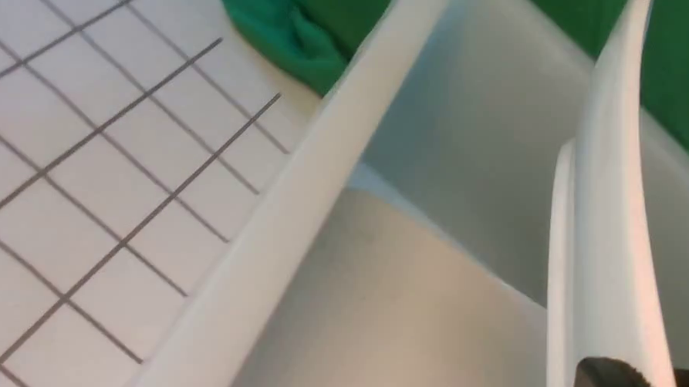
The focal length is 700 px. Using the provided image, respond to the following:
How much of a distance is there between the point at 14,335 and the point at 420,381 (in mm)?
174

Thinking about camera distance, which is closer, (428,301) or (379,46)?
(379,46)

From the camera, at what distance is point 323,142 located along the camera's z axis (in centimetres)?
23.6

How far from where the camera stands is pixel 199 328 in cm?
17.7

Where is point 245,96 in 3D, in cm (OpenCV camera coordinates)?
(-5.7, -5.6, 41.0)

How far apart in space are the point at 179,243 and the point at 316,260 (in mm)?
76

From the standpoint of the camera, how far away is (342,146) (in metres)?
0.24

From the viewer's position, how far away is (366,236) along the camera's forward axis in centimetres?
33.5

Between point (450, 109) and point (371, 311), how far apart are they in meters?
0.14

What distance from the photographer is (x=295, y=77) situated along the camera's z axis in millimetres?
442

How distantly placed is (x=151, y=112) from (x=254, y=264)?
0.646ft

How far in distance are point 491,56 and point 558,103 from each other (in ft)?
0.14

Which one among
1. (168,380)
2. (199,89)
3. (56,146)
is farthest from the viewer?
(199,89)

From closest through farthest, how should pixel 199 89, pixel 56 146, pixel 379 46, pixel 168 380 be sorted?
pixel 168 380 < pixel 379 46 < pixel 56 146 < pixel 199 89

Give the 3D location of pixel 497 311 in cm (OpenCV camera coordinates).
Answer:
(8.2, 6.3, 36.6)

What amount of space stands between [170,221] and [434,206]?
0.17 m

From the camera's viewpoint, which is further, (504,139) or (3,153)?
(504,139)

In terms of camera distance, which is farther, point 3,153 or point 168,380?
point 3,153

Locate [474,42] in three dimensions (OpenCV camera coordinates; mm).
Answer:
(69, -80, 371)

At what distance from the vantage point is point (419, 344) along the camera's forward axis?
0.33 metres

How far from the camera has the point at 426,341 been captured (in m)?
0.34

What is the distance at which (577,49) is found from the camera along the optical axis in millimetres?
369

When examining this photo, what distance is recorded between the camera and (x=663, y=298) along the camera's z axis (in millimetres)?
417
